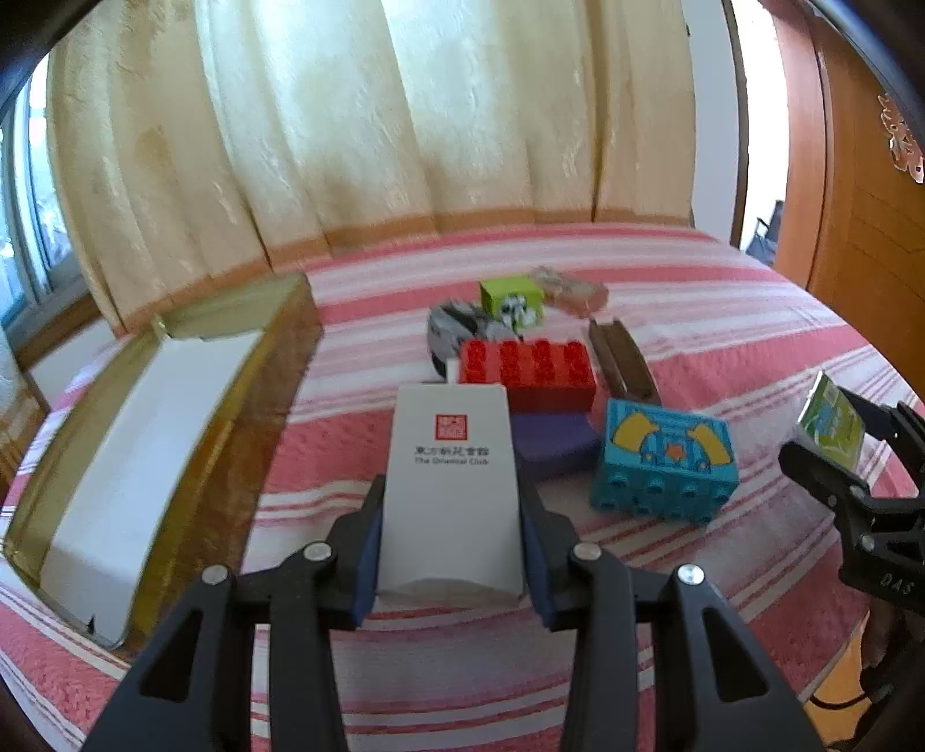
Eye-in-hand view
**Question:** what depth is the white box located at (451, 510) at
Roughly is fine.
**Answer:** roughly 10 centimetres

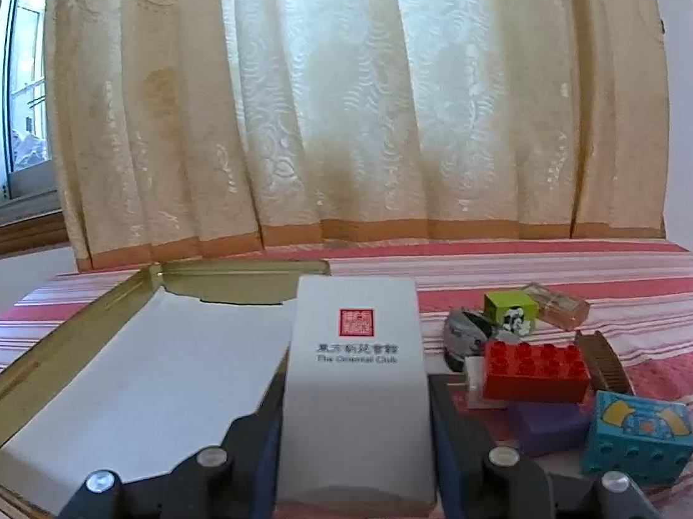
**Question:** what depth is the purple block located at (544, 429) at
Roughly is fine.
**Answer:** roughly 18 centimetres

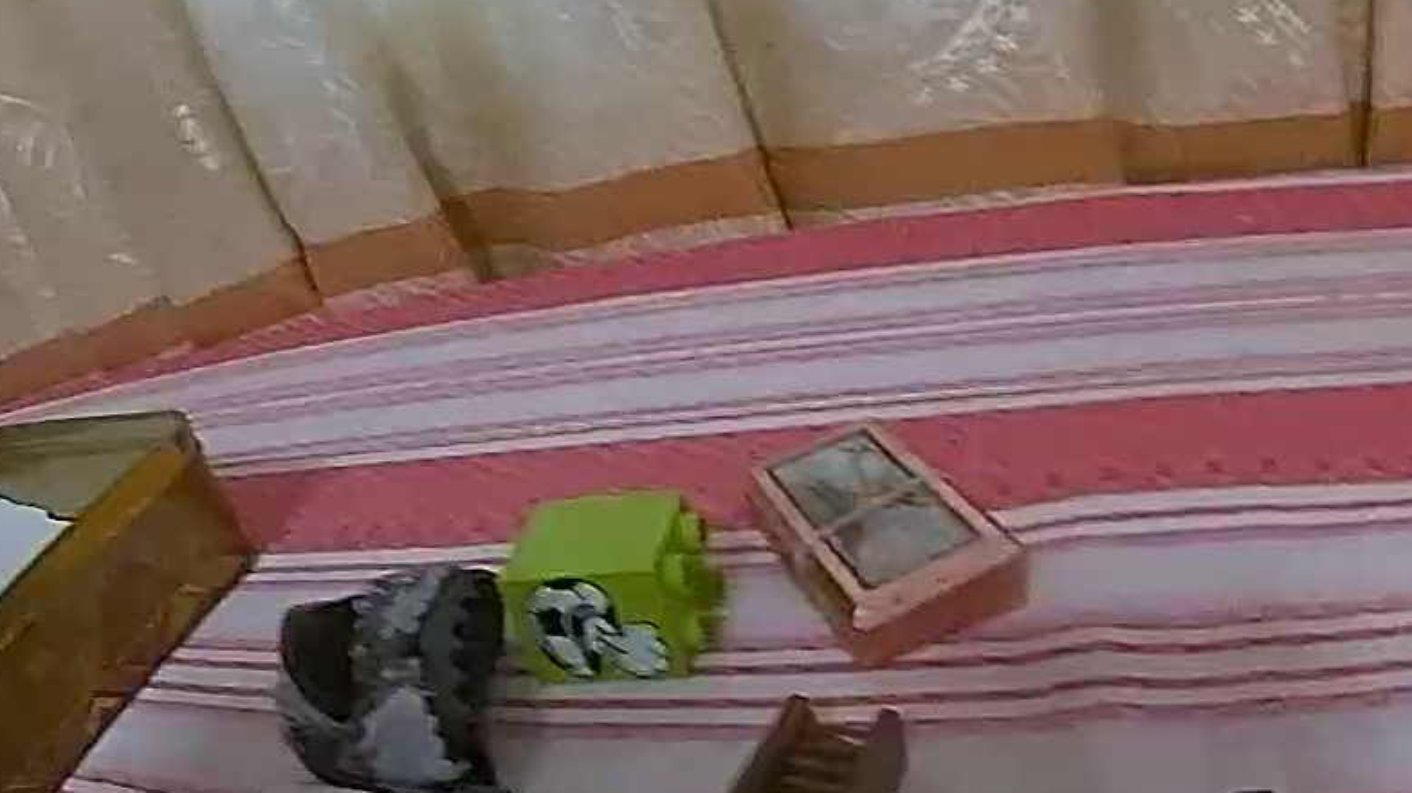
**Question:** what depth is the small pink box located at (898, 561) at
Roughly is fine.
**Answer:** roughly 24 centimetres

